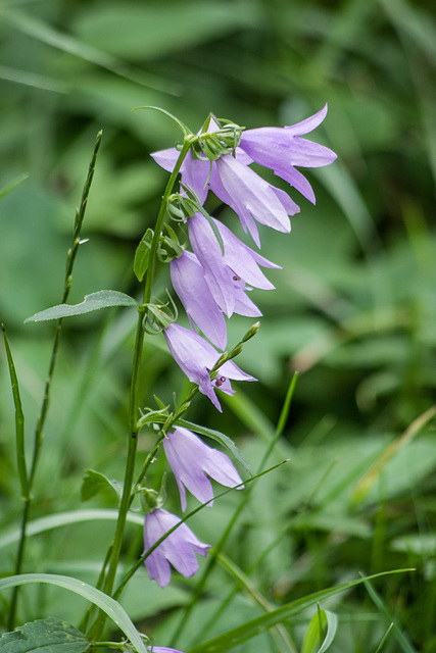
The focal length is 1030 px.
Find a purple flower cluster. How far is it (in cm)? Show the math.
Pixel: (222, 297)
Endpoints: (160, 583), (258, 130)
Size in the image = √((258 - 160)² + (583 - 130)²) = 463 px
Physical size ≈ 12.8 cm
Distance = focal length × physical size / size in the image = 1030 × 12.8 / 463 = 28.5 cm
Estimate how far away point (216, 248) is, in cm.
27.8
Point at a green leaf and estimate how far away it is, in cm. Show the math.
Pixel: (85, 305)
Endpoints: (25, 319), (132, 297)
Size in the image = √((132 - 25)² + (319 - 297)²) = 109 px
Physical size ≈ 2.9 cm
Distance = focal length × physical size / size in the image = 1030 × 2.9 / 109 = 27.4 cm
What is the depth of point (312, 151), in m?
0.279
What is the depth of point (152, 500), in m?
0.299
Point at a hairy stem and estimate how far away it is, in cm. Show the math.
Pixel: (135, 398)
Endpoints: (98, 639), (188, 137)
Size in the image = √((188 - 98)² + (639 - 137)²) = 510 px
Physical size ≈ 14.2 cm
Distance = focal length × physical size / size in the image = 1030 × 14.2 / 510 = 28.7 cm
